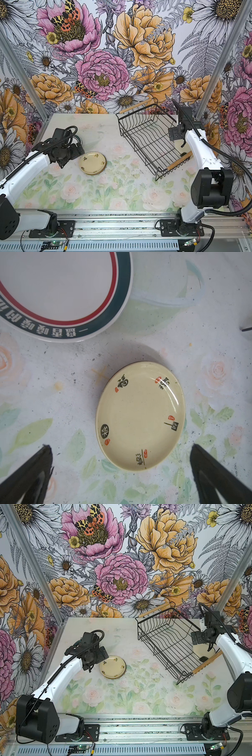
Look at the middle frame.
Which way in the onboard image, up or down, gets the tool pointing at the white plate seen at <56, 295>?
Answer: up
Which way is the white plate seen at <56, 295> from the fingertips, left or right, and how far?
Answer: 0.078 meters left
In which direction and by how much should the end effector translate sideways to align with the flat cream plate seen at <140, 415>?
Answer: 0.031 meters right
How far does the hand have to reach forward to get level with the white plate seen at <56, 295>?
Answer: 0.135 meters
Work out how far the flat cream plate seen at <140, 415> is from the camera's viewpoint.
Answer: 0.226 meters
